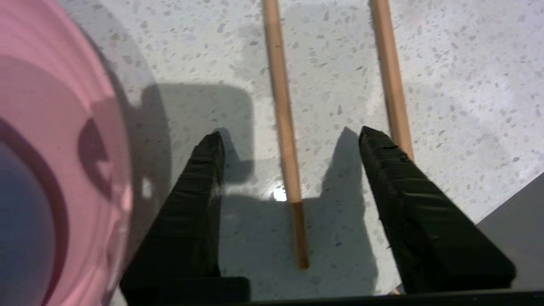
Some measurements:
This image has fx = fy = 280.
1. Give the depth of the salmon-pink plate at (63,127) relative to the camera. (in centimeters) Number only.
12.0
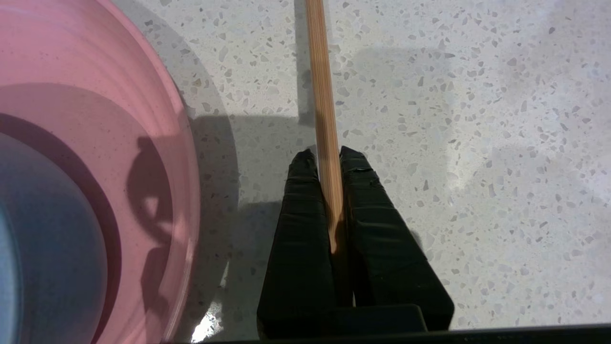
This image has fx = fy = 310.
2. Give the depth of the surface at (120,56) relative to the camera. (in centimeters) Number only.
12.8
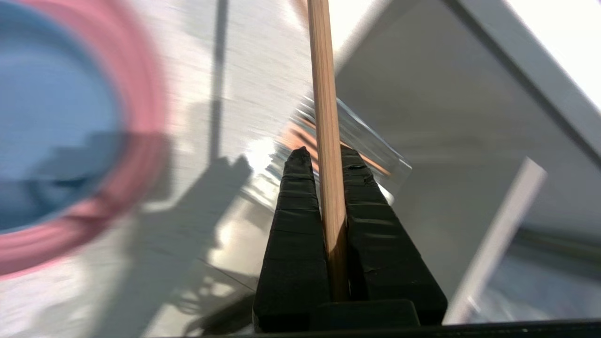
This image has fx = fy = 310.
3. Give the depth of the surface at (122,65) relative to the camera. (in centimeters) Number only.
20.8
